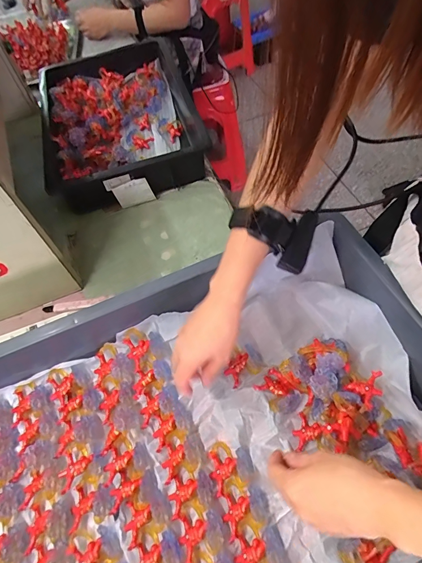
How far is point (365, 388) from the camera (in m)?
0.42
